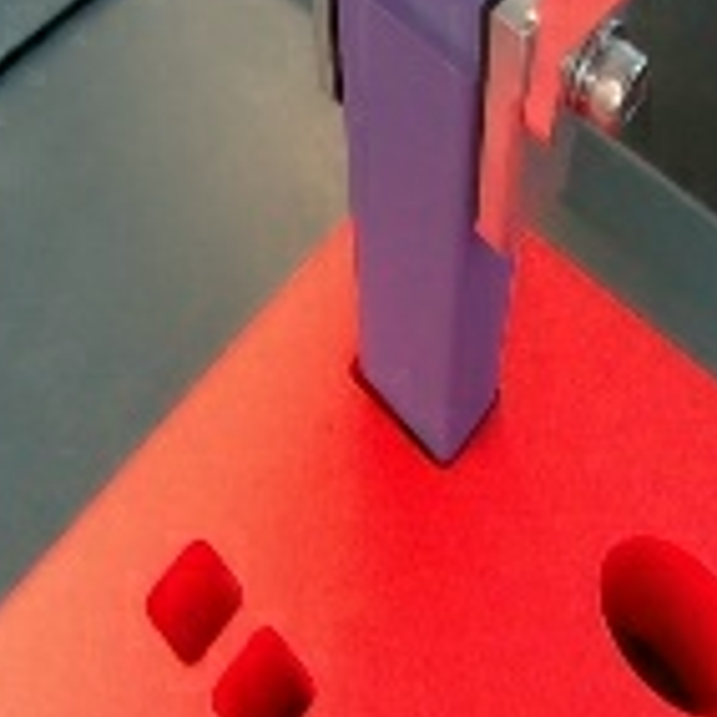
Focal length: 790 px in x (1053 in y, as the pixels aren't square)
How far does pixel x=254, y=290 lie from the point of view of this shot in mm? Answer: 288
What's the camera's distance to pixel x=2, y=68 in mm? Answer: 352
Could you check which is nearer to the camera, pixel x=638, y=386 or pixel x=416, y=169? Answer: pixel x=416, y=169
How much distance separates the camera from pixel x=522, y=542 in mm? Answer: 188
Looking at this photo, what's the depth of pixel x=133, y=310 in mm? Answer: 290
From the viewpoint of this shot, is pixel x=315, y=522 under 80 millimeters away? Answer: No
